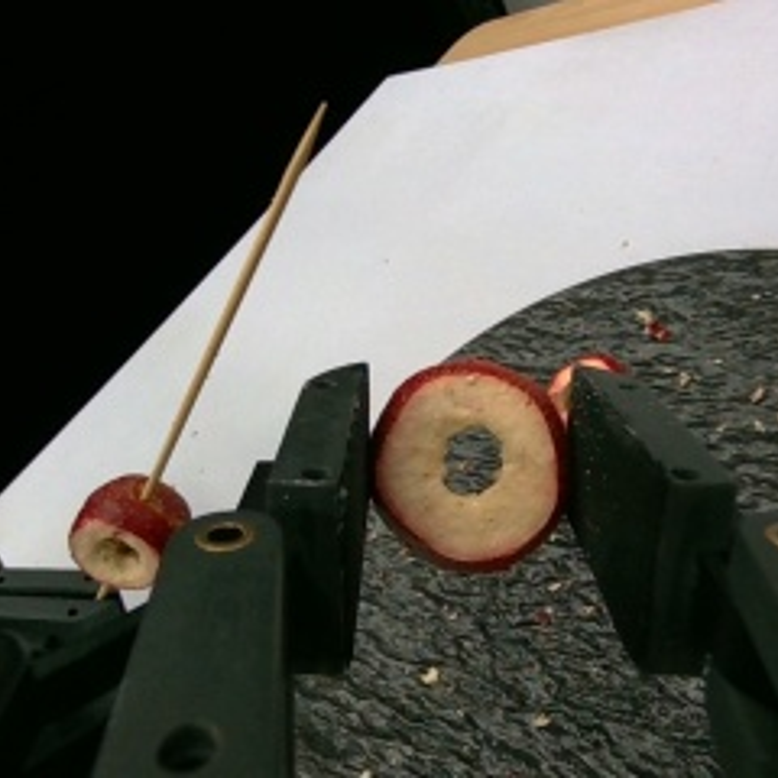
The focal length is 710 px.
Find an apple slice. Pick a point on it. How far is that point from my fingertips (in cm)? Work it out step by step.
Where the fingertips would meet: pixel (468, 429), depth ≈ 11.2 cm
Apple slice: pixel (468, 520), depth ≈ 10.2 cm
Ahead = object depth − fingertip depth = 10.2 − 11.2 = -1.0 cm
Right of the fingertips ≈ -0.1 cm
Down from the fingertips ≈ 1.3 cm
Distance = √(ahead² + right² + down²) = √((-1.0)² + (-0.1)² + 1.3²) = 1.6 cm
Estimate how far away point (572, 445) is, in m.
0.108
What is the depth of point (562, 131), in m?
0.365
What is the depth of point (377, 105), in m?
0.570
